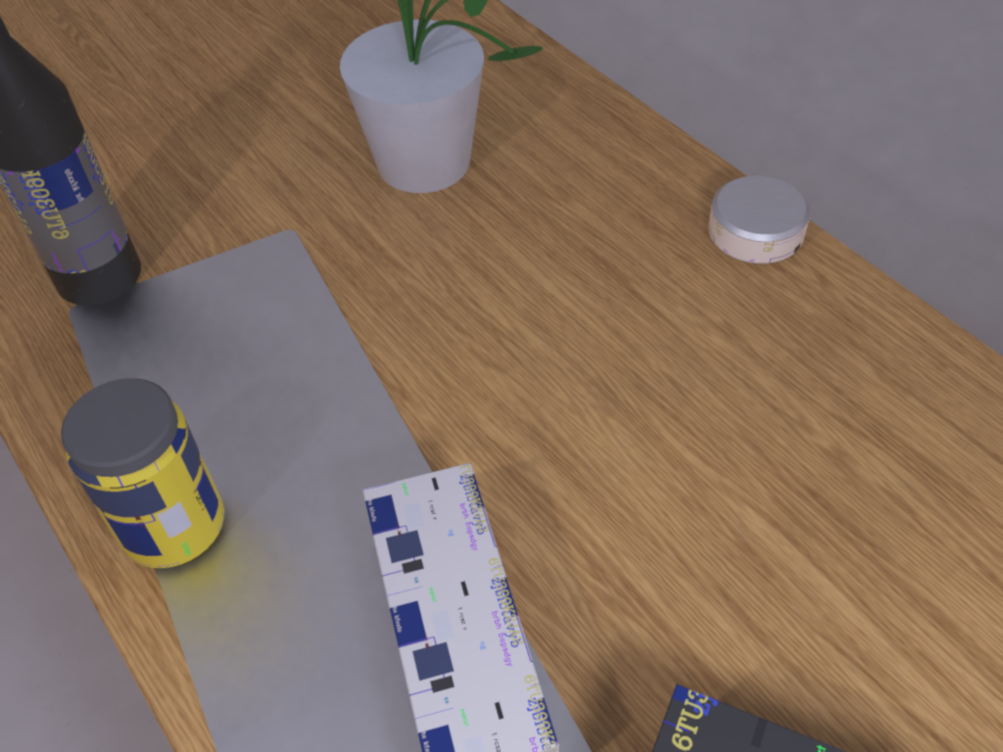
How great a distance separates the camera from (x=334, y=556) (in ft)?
2.459

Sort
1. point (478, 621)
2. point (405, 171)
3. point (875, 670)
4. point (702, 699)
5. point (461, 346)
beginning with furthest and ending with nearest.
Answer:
point (405, 171) → point (461, 346) → point (875, 670) → point (478, 621) → point (702, 699)

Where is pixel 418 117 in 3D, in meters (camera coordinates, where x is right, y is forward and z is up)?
(-0.072, 0.908, 0.225)

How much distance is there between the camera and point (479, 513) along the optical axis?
0.688 meters

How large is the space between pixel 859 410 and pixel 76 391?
0.631 meters

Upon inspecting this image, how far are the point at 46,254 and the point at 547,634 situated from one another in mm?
521

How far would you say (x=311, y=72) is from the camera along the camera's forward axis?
112.6 cm

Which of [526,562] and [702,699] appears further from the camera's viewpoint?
[526,562]

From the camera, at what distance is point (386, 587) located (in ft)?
2.153

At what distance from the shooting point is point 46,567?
1555 mm

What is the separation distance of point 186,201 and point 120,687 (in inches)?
30.23

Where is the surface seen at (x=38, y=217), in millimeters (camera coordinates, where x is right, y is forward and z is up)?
(-370, 836, 127)

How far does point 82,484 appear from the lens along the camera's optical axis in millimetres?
673

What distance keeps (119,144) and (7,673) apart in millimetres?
815

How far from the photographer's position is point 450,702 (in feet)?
1.994

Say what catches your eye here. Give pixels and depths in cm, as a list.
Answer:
- can (758, 219): 90.7 cm

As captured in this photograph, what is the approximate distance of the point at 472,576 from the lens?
2.162 ft

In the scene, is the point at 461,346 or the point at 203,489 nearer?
the point at 203,489
